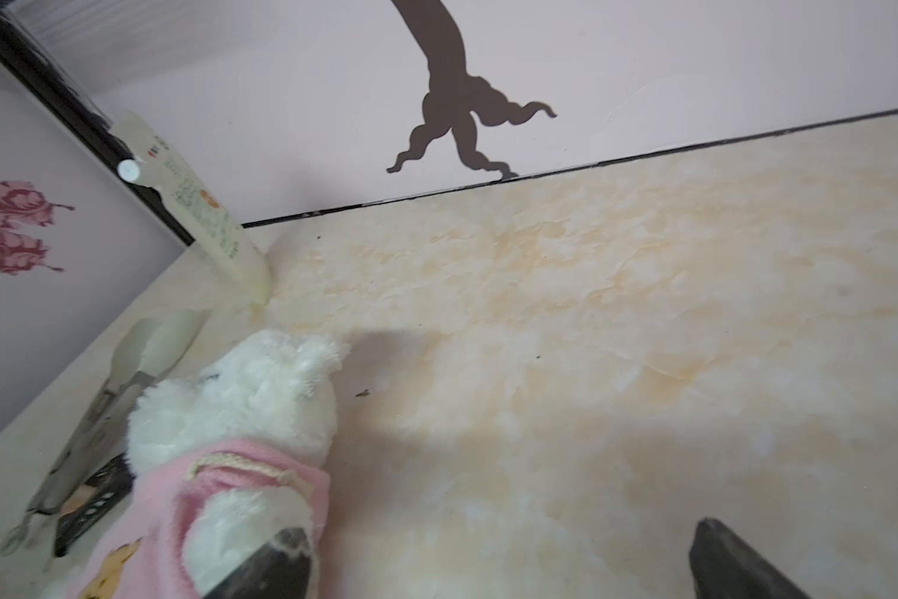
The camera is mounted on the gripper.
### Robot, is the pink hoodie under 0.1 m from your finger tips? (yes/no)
No

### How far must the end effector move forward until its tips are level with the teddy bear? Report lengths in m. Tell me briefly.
0.118 m from the fingertips.

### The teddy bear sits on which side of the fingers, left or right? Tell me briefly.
Pretty sure it's left.

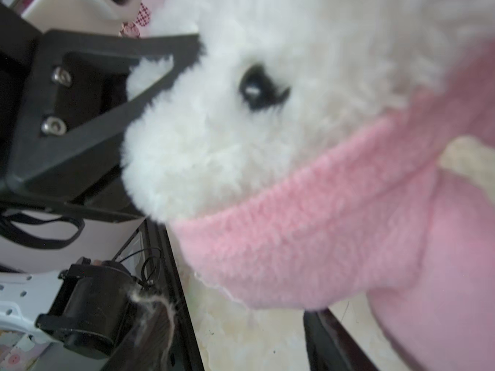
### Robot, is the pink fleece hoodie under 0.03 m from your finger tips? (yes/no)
No

